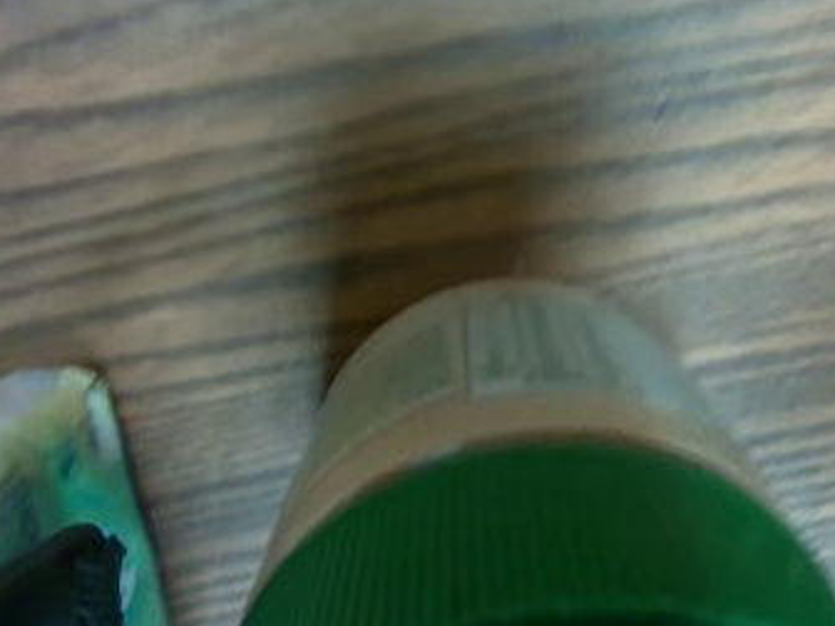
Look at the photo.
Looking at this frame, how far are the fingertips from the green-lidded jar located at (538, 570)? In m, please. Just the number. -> 0.030
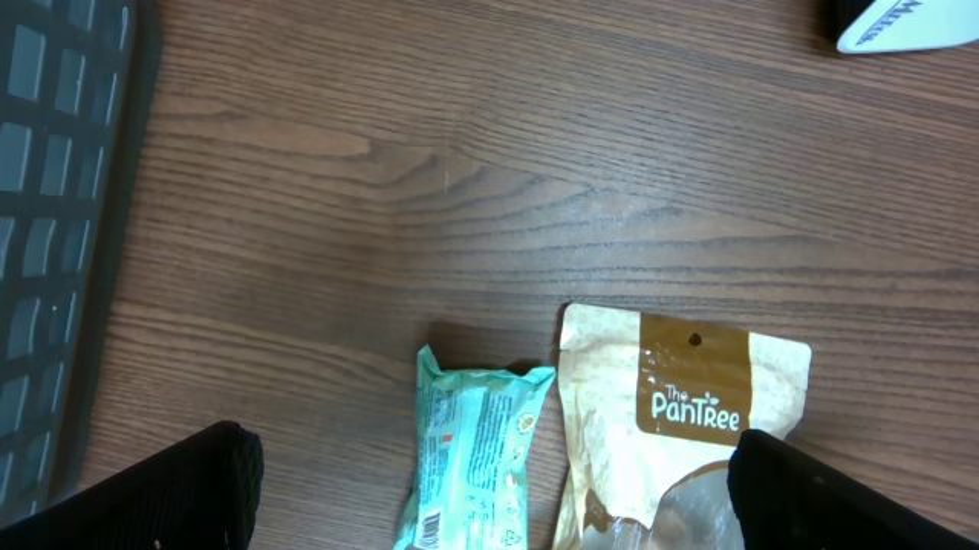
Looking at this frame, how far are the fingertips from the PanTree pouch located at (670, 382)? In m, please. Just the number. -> 0.207
